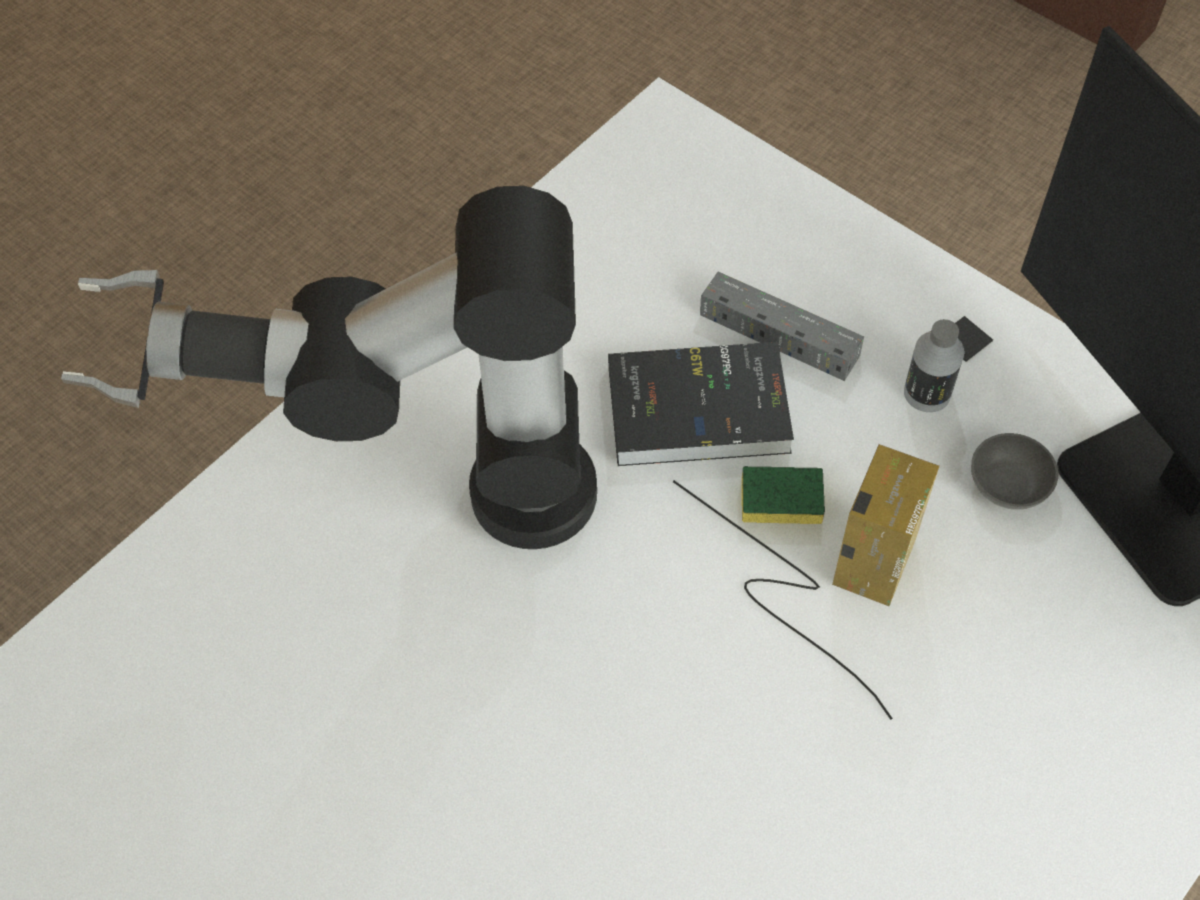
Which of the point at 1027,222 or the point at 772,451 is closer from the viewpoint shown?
the point at 772,451

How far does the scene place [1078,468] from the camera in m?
1.761

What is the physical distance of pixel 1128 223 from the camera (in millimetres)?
1589

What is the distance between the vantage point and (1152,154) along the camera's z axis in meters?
1.509

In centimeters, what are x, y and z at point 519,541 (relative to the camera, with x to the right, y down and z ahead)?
(-8.9, 10.1, 171.3)

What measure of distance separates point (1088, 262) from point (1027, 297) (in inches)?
43.44

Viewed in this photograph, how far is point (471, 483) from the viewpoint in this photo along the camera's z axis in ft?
5.699

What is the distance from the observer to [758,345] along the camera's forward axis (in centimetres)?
183.4

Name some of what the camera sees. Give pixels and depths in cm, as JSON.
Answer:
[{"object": "bottle", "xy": [934, 367], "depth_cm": 174.2}]

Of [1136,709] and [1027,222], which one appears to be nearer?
[1136,709]

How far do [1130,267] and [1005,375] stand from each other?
25.6cm

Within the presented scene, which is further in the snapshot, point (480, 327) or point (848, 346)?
point (848, 346)

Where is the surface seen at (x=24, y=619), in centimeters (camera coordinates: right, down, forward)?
(-91.2, 26.9, 246.3)

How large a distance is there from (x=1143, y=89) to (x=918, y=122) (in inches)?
60.39

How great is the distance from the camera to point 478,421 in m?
1.651

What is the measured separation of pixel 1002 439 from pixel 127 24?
2.170m

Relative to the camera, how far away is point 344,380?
4.676 ft

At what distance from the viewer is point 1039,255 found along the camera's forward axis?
5.794ft
